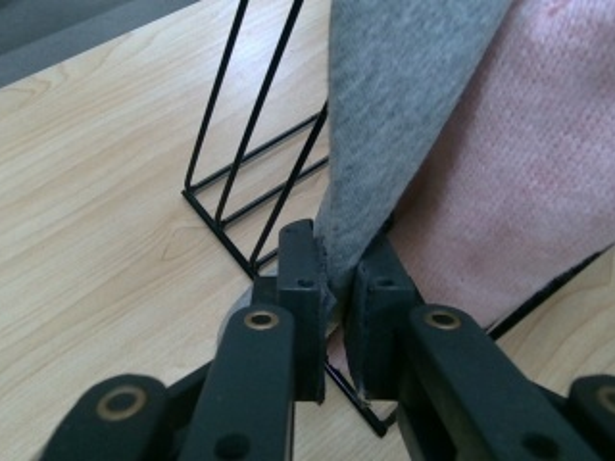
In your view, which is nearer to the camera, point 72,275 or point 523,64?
point 523,64

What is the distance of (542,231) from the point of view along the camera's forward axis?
0.101 meters

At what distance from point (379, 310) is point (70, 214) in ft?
0.686

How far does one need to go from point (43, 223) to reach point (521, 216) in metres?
0.230

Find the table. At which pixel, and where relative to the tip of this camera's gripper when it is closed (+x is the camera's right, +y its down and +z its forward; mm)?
[22, 231], offset (-159, -7, 104)

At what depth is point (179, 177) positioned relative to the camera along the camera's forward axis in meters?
0.243

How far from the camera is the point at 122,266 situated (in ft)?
0.691

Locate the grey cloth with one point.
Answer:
(396, 116)

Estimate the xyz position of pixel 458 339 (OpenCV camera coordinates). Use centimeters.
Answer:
(2.3, 1.7, 6.5)

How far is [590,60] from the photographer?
0.266 ft

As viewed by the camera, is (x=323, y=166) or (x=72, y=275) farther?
(x=323, y=166)

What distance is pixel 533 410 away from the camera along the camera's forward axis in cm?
5.1

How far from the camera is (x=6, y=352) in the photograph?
0.184m

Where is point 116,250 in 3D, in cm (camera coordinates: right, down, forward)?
(-10.1, 1.1, 21.5)

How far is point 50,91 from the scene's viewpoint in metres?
0.276

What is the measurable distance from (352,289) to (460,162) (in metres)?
0.044

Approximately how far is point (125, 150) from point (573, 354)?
26.5cm

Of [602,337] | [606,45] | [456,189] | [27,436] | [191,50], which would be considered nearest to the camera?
[606,45]

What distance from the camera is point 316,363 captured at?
0.080 m
